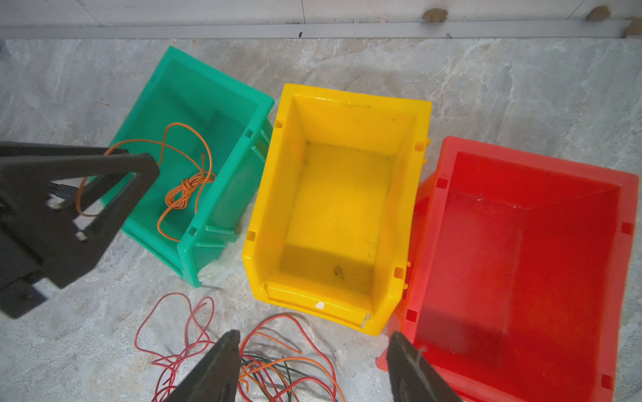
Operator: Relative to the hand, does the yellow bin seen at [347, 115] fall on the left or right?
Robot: right
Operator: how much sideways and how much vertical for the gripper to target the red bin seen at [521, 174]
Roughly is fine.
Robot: 0.16m to the right; 0.04m up
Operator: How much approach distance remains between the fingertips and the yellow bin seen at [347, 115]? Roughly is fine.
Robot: approx. 0.15m
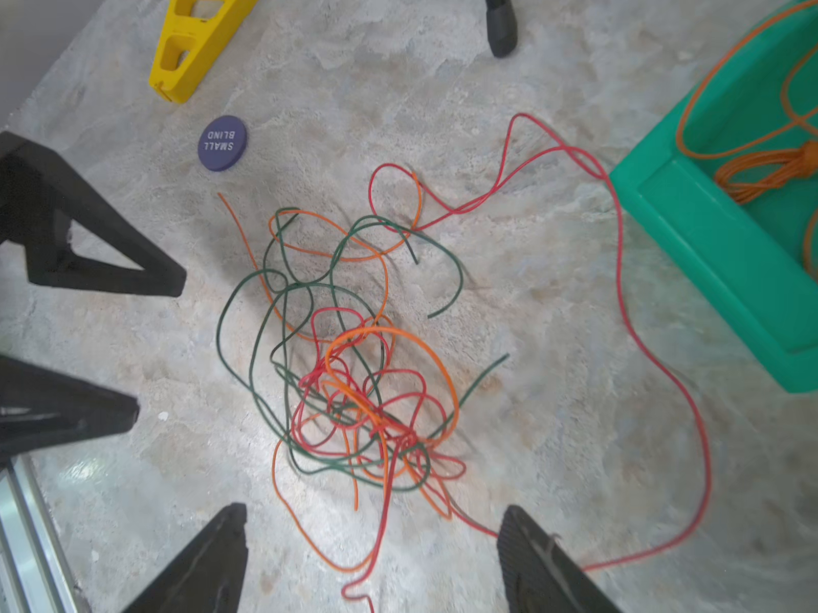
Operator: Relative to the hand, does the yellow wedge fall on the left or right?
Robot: left
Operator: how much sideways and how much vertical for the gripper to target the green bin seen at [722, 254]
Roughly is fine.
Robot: 0.16m to the right; 0.05m up
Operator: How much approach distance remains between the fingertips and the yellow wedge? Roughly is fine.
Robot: approx. 0.35m
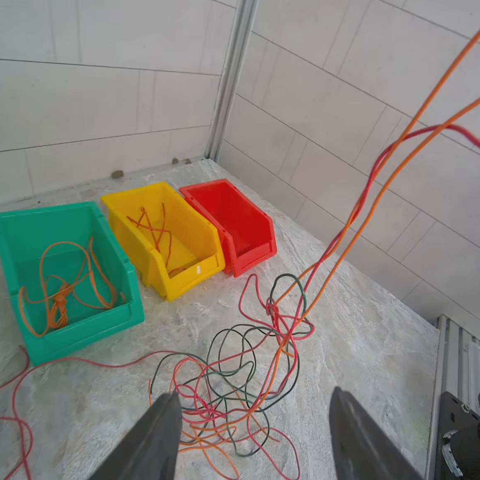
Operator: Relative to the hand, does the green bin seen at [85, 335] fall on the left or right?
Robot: left
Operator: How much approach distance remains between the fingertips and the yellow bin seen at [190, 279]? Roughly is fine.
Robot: approx. 0.29m
